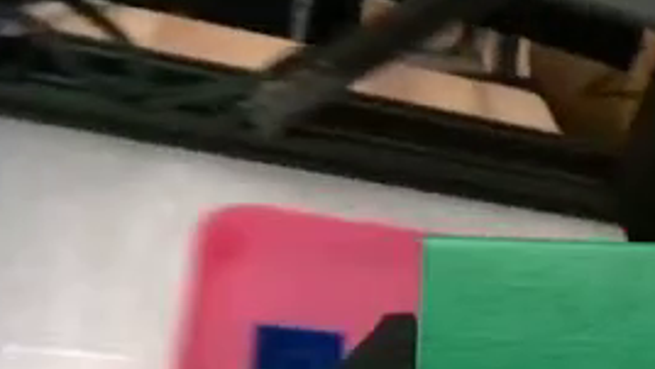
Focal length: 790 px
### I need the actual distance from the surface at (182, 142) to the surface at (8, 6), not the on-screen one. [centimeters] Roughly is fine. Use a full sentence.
In the real scene, the surface at (182, 142) and the surface at (8, 6) are separated by 10 centimetres, point to point.

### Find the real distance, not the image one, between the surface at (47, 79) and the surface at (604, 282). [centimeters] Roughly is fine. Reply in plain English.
Straight-line distance, the surface at (47, 79) to the surface at (604, 282): 37 centimetres.

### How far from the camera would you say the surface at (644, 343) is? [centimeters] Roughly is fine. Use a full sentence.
In this image, the depth of the surface at (644, 343) is roughly 8 centimetres.

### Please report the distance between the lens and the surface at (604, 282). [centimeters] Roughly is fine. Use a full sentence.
The distance from the camera to the surface at (604, 282) comes out to 9 centimetres.

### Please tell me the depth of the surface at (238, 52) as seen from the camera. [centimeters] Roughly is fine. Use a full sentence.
The distance from the camera to the surface at (238, 52) comes out to 49 centimetres.

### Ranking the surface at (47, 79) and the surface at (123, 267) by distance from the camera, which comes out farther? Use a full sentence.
For the surface at (47, 79) versus the surface at (123, 267), the deeper object is the surface at (47, 79).

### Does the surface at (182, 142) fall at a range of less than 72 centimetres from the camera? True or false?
true

